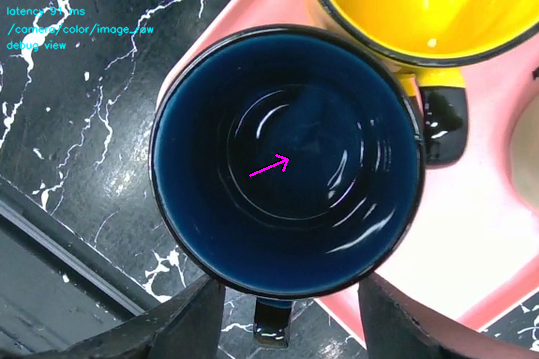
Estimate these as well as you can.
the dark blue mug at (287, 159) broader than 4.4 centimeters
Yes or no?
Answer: yes
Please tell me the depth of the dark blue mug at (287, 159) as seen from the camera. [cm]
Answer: 17.3
